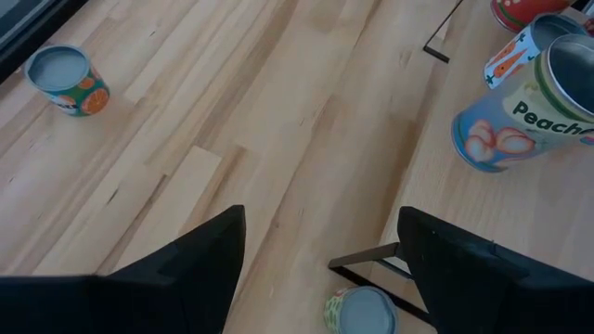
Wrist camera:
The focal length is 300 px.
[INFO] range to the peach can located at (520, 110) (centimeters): 21.2
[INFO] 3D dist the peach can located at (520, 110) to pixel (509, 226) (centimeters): 11.1
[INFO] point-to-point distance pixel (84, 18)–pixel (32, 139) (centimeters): 19.8
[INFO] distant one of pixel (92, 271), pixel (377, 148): pixel (377, 148)
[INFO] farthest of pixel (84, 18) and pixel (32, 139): pixel (84, 18)
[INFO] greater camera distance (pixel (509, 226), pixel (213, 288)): pixel (509, 226)
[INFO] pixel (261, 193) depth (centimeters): 39.1
